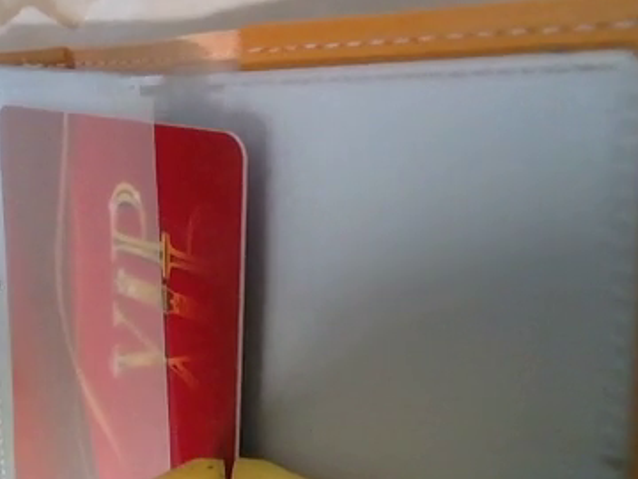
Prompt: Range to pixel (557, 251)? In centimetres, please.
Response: I'd say 6.7 centimetres.

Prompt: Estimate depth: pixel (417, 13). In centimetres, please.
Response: Depth: 7.4 centimetres.

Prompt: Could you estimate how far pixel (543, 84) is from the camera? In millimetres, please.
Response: Looks like 67 millimetres.

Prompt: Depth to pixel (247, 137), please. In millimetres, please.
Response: Somewhere near 87 millimetres.

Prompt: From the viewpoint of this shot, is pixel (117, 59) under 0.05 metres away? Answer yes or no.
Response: no

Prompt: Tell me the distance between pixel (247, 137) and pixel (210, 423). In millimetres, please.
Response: It comes to 38 millimetres.

